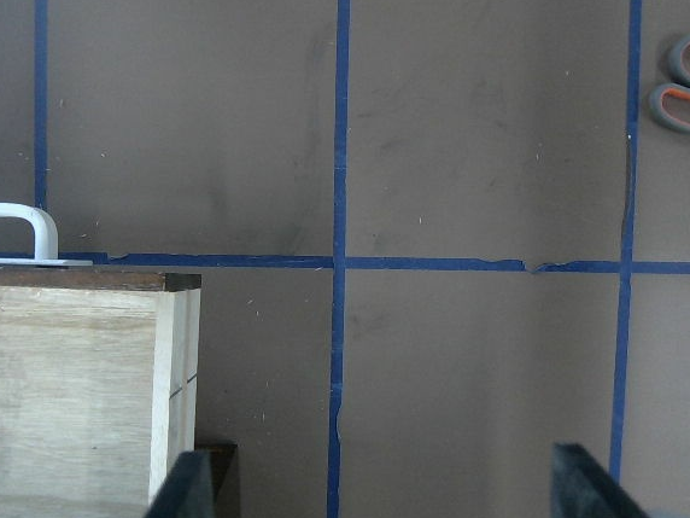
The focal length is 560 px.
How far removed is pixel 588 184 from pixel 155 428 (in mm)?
375

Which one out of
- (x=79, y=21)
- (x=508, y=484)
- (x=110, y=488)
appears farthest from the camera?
(x=508, y=484)

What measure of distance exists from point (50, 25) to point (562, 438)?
53.8 cm

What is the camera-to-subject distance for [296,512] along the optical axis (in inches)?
18.59

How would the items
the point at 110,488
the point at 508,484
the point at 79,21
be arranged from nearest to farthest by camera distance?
the point at 110,488 → the point at 79,21 → the point at 508,484

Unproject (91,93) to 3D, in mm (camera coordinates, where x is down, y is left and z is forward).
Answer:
(-132, 203, 443)

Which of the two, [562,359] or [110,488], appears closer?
[110,488]

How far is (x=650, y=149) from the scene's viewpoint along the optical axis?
46.1 cm

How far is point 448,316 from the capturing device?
1.528 feet

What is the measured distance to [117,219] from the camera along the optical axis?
0.452 meters

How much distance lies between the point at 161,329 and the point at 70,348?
0.277 feet

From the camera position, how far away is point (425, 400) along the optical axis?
470 millimetres

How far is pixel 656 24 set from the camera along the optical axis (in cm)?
45.4

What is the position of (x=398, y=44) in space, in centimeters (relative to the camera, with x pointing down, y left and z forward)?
(-17.2, -4.3, 44.9)

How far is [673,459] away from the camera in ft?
1.571

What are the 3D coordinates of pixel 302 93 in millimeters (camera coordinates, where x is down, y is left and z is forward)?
(-133, 34, 449)

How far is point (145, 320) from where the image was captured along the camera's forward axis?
34.0 cm

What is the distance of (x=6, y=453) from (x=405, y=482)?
0.300 metres

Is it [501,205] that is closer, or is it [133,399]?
[133,399]

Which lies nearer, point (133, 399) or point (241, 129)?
point (133, 399)

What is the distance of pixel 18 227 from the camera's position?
44.9cm

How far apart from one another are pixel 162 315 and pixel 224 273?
0.164m

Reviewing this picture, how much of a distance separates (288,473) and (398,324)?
6.14 inches
